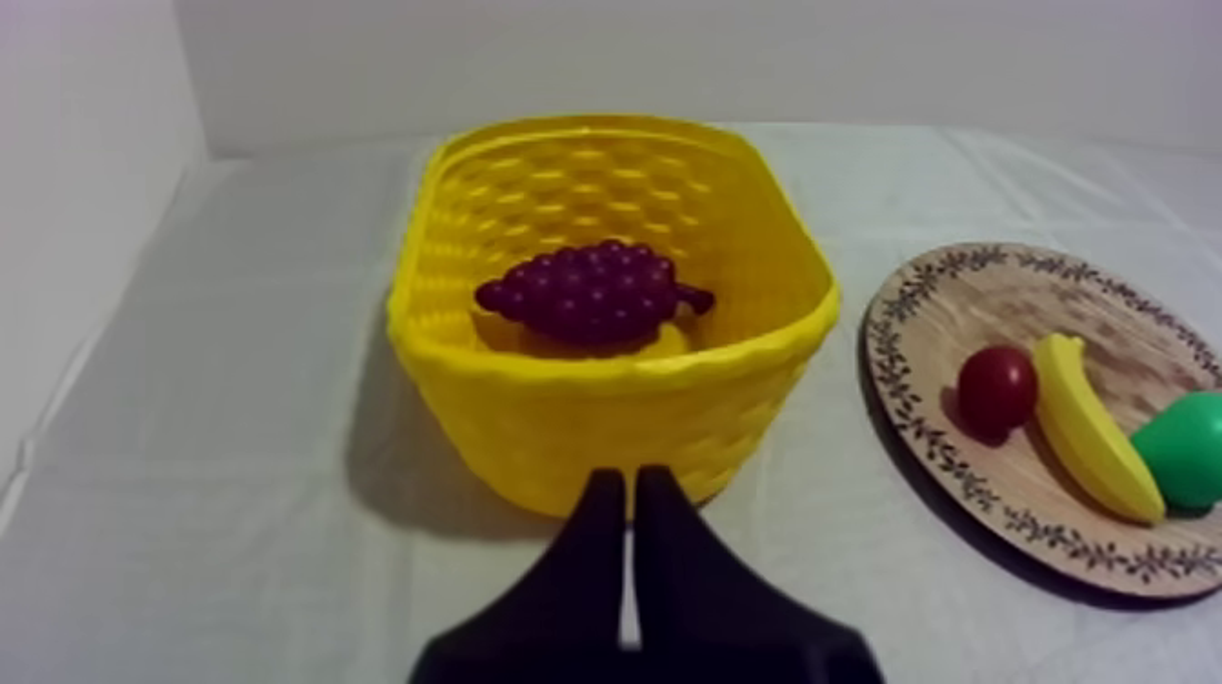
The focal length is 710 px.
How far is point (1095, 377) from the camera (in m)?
0.406
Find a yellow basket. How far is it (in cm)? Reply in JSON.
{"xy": [600, 410], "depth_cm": 26.2}
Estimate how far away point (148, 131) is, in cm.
51.4
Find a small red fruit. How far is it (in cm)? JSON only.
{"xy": [997, 390], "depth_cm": 34.9}
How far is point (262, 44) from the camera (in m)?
0.581
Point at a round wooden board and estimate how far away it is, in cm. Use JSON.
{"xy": [944, 446], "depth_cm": 35.5}
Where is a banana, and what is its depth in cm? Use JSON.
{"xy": [1088, 432], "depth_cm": 32.8}
